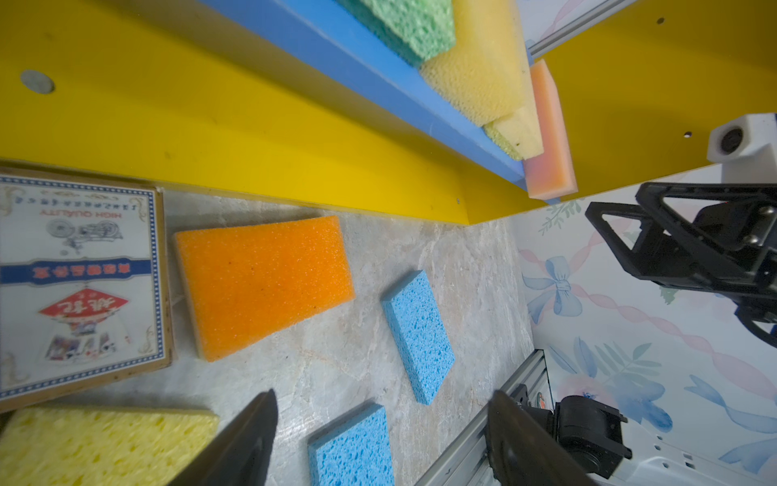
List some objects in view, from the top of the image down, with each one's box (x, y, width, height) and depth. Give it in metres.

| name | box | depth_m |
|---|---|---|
| green sponge | [337, 0, 119, 68] | 0.097 |
| yellow sponge | [420, 0, 107, 126] | 0.122 |
| yellow blue shelf | [0, 0, 535, 224] | 0.135 |
| yellow sponge | [484, 8, 59, 152] | 0.170 |
| pink sponge | [523, 60, 54, 140] | 0.225 |
| orange sponge | [175, 216, 180, 145] | 0.170 |
| blue sponge | [382, 271, 72, 134] | 0.300 |
| blue sponge | [308, 403, 87, 83] | 0.219 |

